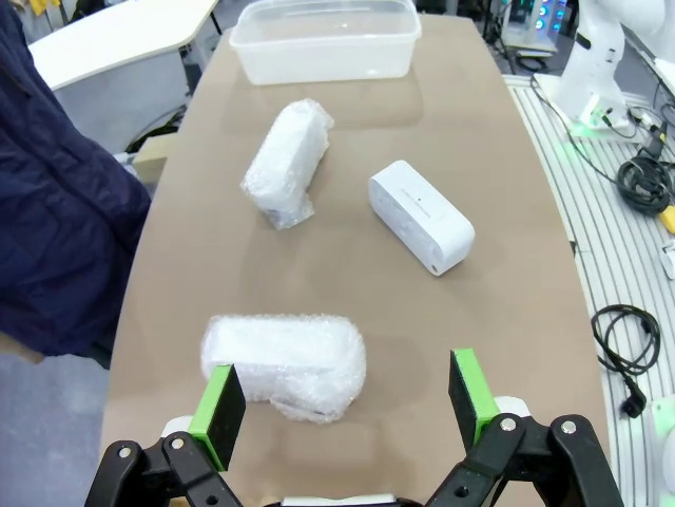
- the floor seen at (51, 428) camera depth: 48 inches.
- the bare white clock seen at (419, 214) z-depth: 16 inches.
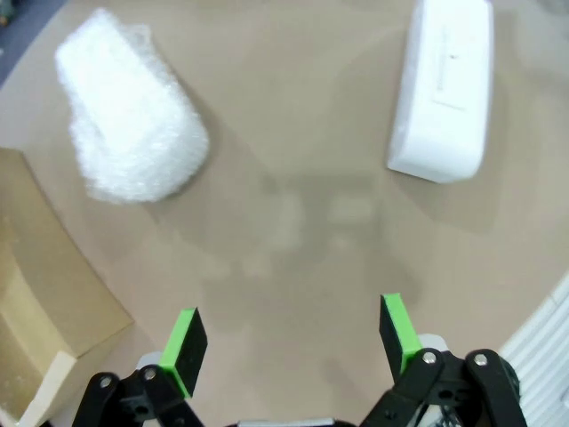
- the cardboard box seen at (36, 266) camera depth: 8 inches.
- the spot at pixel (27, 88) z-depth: 11 inches.
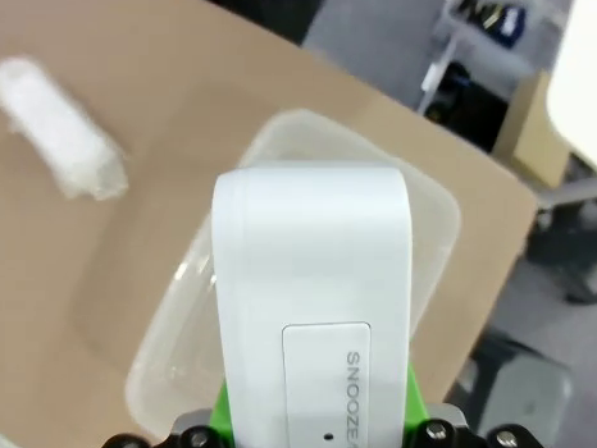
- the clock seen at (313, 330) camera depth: 4 inches.
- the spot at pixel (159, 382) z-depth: 17 inches.
